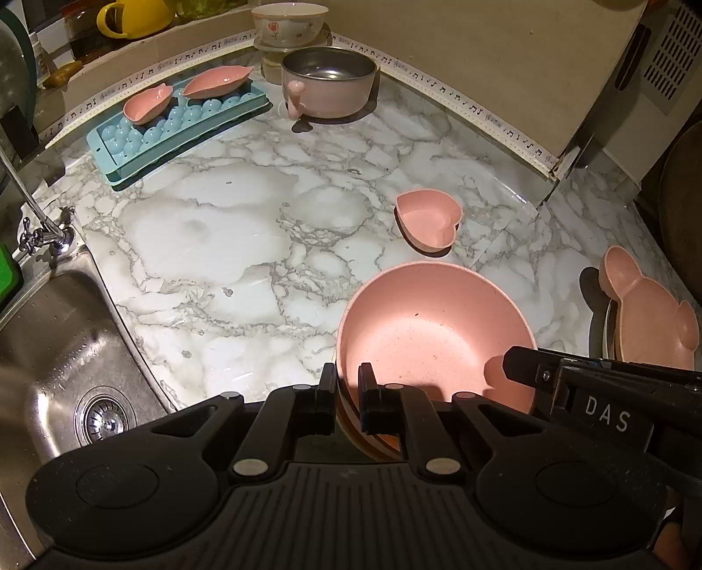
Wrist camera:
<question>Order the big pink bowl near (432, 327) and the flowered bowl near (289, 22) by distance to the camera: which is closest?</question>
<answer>big pink bowl</answer>
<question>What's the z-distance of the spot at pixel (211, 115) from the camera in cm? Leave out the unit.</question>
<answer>33.0</answer>
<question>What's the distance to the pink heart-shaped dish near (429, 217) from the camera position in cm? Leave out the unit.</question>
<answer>32.0</answer>
